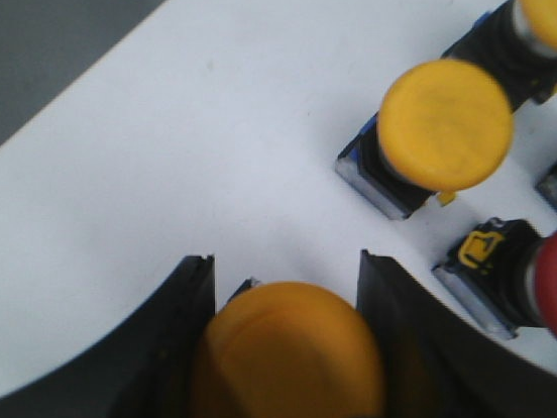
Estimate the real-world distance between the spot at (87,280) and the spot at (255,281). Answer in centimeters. From the spot at (87,280) to the spot at (255,281) it is 6.9 cm.
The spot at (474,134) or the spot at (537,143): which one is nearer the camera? Of the spot at (474,134) and the spot at (537,143), nearest the camera position is the spot at (474,134).
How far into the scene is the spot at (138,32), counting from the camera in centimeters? The camera sees the spot at (138,32) at a depth of 21.4 cm.
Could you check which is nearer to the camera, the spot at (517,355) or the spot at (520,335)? Of the spot at (517,355) and the spot at (520,335), the lower depth value goes to the spot at (517,355).
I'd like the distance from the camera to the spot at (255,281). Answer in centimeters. In this image, the depth of the spot at (255,281) is roughly 19.6 cm.
